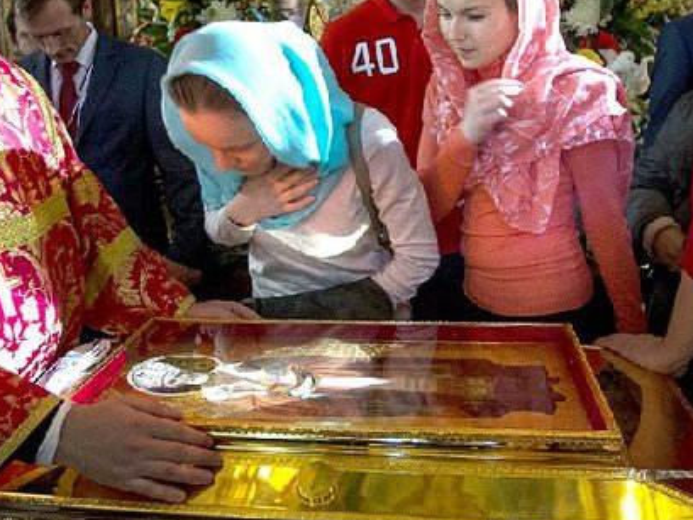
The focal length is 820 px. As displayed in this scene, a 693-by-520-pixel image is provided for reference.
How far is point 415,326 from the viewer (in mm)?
2006

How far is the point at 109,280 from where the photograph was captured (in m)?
2.17

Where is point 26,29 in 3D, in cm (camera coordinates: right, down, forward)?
(-146, -105, 365)

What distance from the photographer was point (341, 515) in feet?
4.29

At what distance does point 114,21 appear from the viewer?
6921mm

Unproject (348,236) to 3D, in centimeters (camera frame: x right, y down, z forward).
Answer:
(0, -6, 218)

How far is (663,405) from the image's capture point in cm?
169

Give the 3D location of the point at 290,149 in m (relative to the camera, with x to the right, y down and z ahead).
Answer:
(-0.14, -0.27, 2.01)

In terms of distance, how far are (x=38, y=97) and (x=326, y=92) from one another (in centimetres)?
77

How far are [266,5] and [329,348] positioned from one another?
321 cm

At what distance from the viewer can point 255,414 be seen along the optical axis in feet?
5.07

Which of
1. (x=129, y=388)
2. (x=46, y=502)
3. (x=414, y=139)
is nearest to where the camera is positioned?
(x=46, y=502)

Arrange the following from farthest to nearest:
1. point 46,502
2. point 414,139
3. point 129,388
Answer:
1. point 414,139
2. point 129,388
3. point 46,502

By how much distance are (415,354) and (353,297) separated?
1.28 ft

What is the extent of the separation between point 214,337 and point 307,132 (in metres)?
0.55

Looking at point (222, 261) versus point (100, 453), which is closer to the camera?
point (100, 453)

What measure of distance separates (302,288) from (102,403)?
2.89ft

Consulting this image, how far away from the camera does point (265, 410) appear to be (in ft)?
5.12

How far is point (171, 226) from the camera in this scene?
3.72 m

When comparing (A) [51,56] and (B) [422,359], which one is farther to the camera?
(A) [51,56]

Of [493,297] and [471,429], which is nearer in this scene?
[471,429]

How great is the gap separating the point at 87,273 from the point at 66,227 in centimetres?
17

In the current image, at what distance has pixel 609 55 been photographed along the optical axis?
12.9ft
